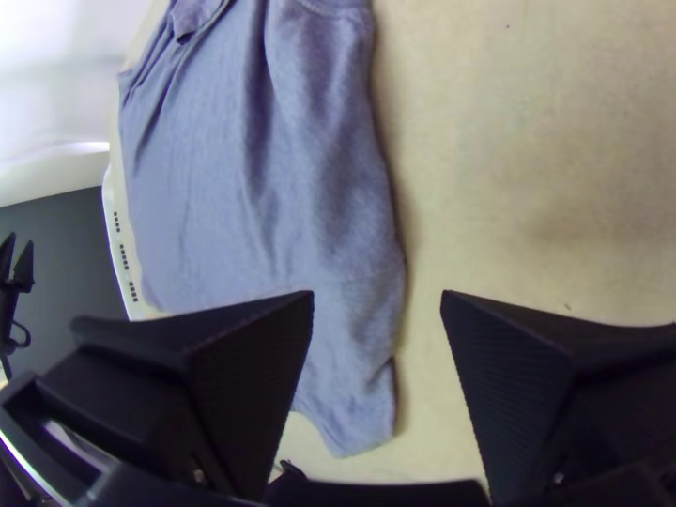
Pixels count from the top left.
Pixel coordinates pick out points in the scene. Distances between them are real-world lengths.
How distant is the point at (x=484, y=262) from the point at (x=555, y=41)?
10 centimeters.

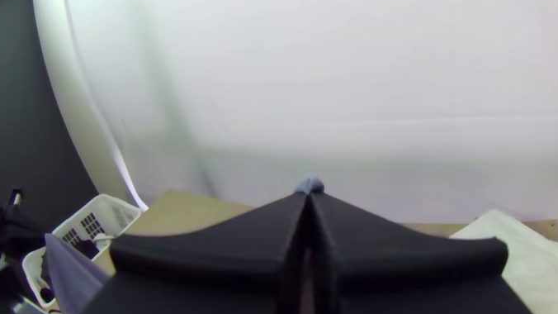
How distant is the point at (x=406, y=33) from the point at (x=455, y=85)?
15 centimeters.

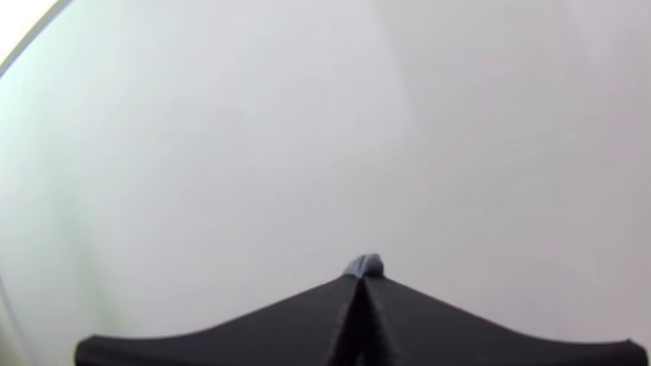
How distant is the point at (x=532, y=121) from the point at (x=176, y=136)?
57 centimeters.

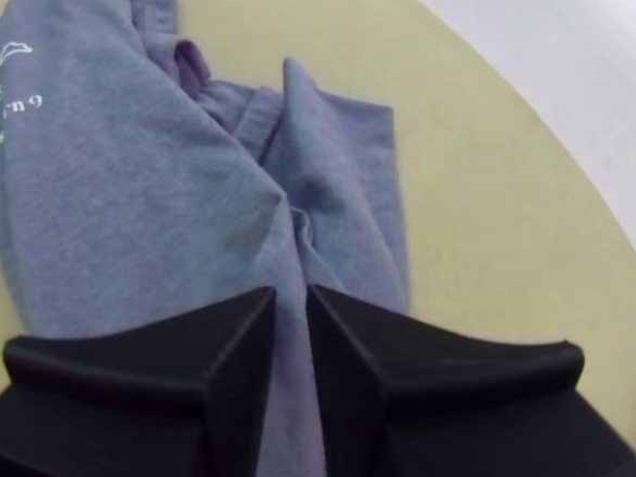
How distant is the point at (x=14, y=183) from the point at (x=472, y=203)?
26 centimeters.

